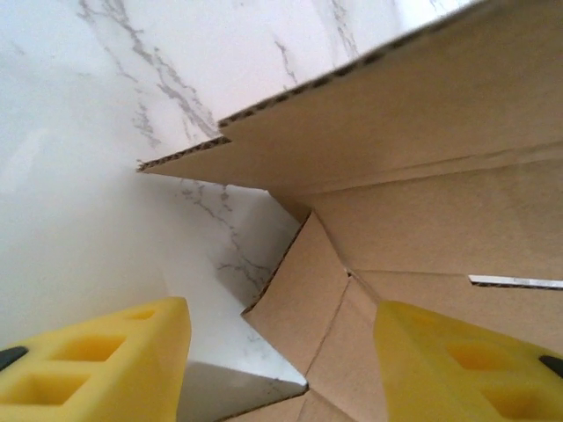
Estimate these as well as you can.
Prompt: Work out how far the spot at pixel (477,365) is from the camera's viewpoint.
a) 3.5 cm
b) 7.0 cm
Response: b) 7.0 cm

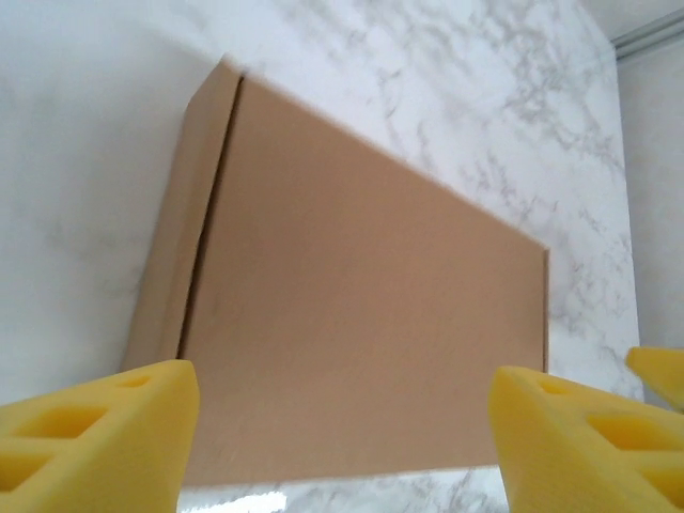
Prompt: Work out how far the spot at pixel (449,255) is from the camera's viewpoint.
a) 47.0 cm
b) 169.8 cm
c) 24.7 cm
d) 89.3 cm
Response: c) 24.7 cm

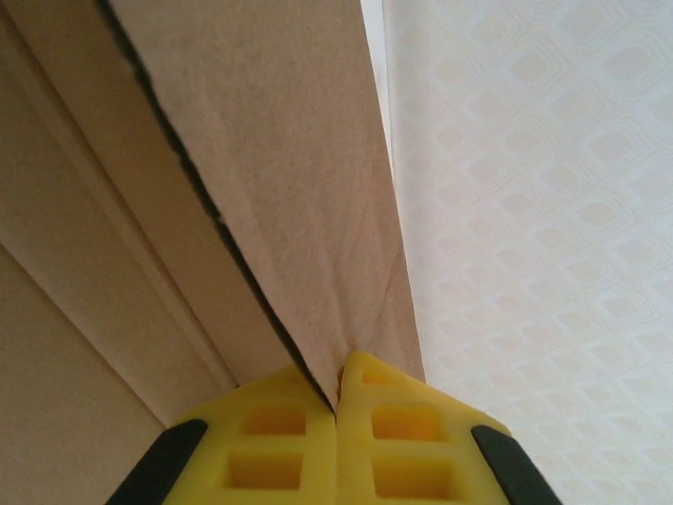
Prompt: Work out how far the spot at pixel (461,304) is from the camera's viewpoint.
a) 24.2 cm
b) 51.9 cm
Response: b) 51.9 cm

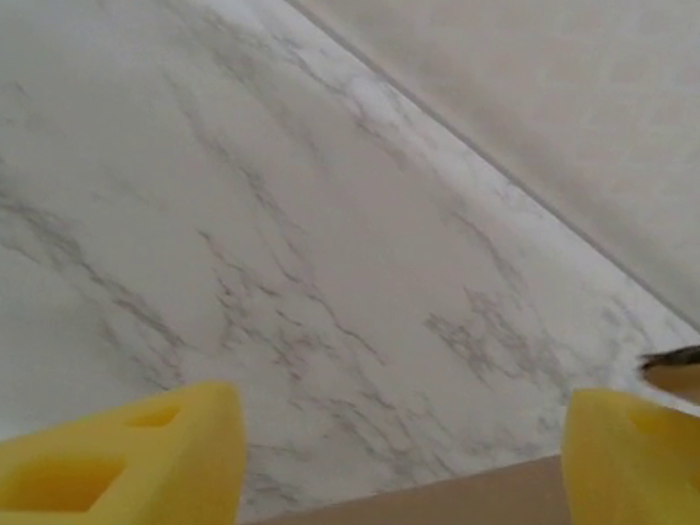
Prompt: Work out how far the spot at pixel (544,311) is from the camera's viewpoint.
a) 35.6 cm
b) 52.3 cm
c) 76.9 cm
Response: b) 52.3 cm

